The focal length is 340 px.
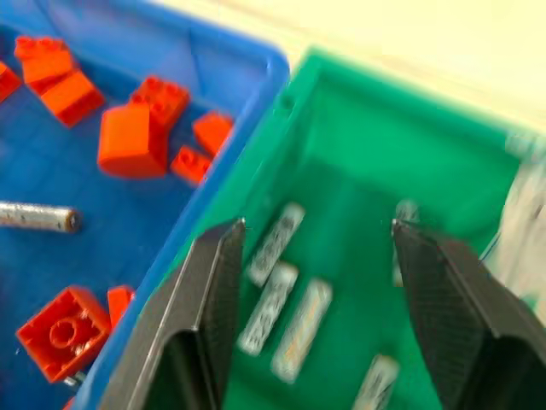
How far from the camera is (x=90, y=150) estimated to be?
0.223 metres

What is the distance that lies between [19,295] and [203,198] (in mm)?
139

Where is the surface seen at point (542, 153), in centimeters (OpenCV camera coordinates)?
(10.8, -2.0, 13.1)

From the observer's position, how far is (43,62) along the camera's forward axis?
0.228 m

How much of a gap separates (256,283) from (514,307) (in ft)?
0.457

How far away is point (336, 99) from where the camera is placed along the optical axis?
16.2 cm

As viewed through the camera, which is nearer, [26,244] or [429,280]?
[429,280]

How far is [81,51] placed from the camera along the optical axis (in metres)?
0.247

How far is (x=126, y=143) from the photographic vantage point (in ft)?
0.641

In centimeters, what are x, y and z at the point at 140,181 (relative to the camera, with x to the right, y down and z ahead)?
(-8.2, -1.5, 21.5)

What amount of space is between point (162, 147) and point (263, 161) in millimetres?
99

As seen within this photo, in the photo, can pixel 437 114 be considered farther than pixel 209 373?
Yes

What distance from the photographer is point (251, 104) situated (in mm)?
156

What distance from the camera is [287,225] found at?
19.9 centimetres

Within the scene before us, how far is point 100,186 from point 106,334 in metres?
0.095

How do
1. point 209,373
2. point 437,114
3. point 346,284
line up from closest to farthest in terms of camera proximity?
point 209,373
point 437,114
point 346,284

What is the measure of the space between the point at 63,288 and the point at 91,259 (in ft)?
0.071

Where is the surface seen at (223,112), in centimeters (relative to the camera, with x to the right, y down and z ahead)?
(-3.1, -6.3, 23.1)

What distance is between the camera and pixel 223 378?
7.1 centimetres

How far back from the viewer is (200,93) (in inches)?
8.93

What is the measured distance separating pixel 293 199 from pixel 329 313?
0.069 metres

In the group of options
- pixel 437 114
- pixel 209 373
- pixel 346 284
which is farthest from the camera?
pixel 346 284

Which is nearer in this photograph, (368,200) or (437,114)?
(437,114)
